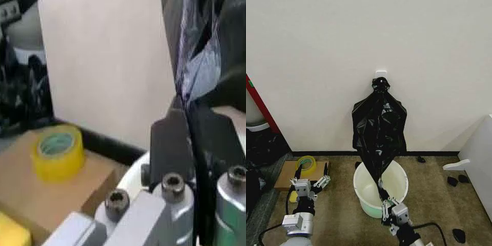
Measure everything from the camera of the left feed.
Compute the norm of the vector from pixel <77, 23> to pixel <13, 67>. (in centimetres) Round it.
56
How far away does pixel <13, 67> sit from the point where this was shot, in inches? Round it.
46
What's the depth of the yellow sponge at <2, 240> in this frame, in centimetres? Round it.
60
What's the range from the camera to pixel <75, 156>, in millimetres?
678
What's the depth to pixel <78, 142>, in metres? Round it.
0.69
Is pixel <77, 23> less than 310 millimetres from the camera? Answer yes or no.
No
